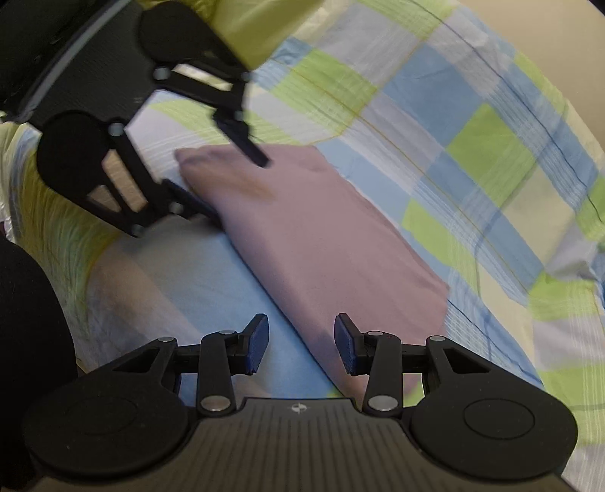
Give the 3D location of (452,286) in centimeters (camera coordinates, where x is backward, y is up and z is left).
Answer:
(-33.0, -3.6, -19.5)

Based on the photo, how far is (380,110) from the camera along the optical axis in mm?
482

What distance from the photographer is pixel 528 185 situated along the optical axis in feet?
1.440

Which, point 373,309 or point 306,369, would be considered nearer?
point 306,369

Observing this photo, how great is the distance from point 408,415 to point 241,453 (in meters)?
0.036

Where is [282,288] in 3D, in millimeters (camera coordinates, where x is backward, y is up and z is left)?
(-187, -20, 13)

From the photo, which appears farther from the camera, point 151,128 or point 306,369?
point 151,128

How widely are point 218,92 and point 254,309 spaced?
0.144 metres

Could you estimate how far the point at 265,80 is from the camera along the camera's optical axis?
49.9cm

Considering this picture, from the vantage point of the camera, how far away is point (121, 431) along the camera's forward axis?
41 millimetres

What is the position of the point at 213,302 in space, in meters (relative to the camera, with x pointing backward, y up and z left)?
(-0.166, -0.027, 0.055)

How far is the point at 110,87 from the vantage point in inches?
4.24

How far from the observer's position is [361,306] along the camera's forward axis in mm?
207

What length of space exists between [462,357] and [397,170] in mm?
491

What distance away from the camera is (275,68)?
1.635ft

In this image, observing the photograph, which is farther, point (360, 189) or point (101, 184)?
point (360, 189)

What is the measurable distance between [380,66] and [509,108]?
283mm

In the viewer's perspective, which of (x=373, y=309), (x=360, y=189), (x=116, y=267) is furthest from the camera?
(x=360, y=189)

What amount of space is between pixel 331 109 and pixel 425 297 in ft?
1.375

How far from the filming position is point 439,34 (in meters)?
0.379

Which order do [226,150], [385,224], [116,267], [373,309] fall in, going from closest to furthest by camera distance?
[116,267] < [373,309] < [226,150] < [385,224]

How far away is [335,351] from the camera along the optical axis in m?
0.167

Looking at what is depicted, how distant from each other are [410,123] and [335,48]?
0.220m
